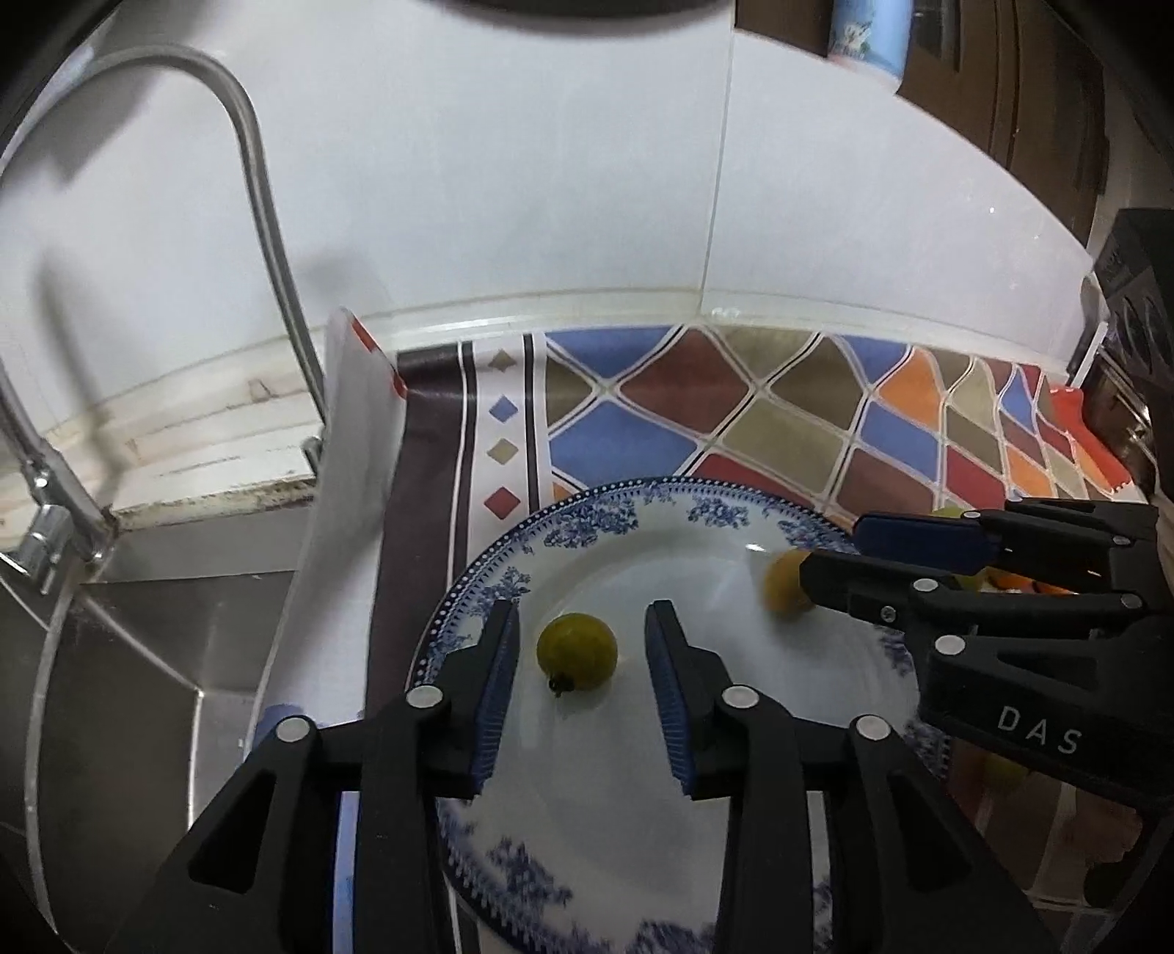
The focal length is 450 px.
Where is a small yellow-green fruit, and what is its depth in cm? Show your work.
Position in the image: (577, 649)
Opposite edges: (536, 658), (617, 647)
Apparent span = √((617 - 536)² + (658 - 647)²) = 82 px
Physical span ≈ 2.9 cm
Distance from the camera = focal length × physical span / apparent span = 450 × 2.9 / 82 = 15.9 cm
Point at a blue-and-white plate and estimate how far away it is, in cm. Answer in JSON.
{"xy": [587, 525], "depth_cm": 20.0}
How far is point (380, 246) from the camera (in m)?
0.213
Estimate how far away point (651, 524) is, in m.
0.204
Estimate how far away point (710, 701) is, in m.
0.075
